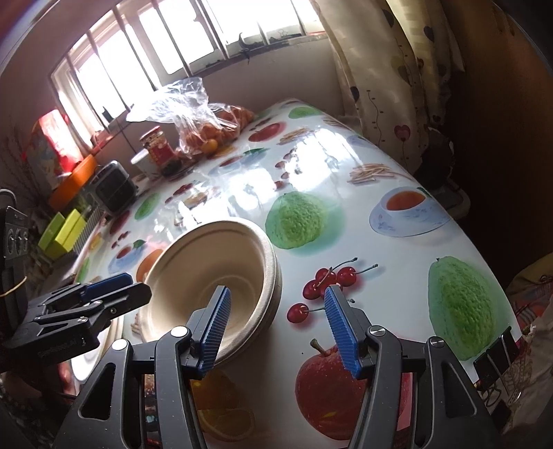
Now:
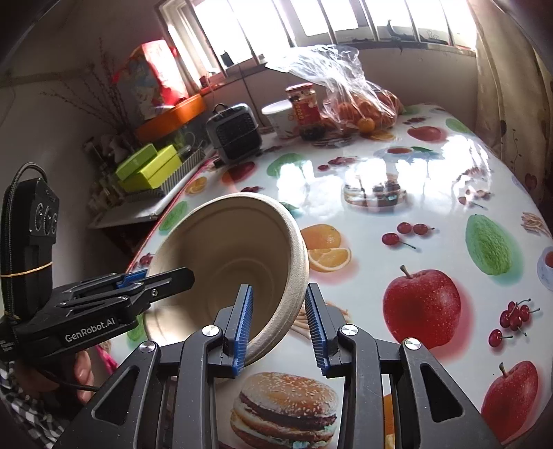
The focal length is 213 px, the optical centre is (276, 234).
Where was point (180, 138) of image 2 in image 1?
[83, 200]
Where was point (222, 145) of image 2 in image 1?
[104, 203]
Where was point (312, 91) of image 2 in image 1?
[160, 132]
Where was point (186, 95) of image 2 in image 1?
[80, 158]
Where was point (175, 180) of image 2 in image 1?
[82, 240]
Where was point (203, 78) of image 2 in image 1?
[92, 137]
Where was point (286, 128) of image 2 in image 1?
[152, 171]
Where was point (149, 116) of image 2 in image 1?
[54, 186]
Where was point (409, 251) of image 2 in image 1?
hidden
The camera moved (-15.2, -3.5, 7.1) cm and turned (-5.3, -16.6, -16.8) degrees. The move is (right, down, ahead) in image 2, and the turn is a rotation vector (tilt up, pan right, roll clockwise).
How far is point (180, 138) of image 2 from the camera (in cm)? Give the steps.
Same point in image 1: (83, 200)
Lens distortion: too large to triangulate
Depth ≈ 66.4 cm
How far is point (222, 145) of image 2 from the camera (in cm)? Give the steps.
Same point in image 1: (104, 203)
Lens distortion: too large to triangulate
Depth ≈ 46.1 cm
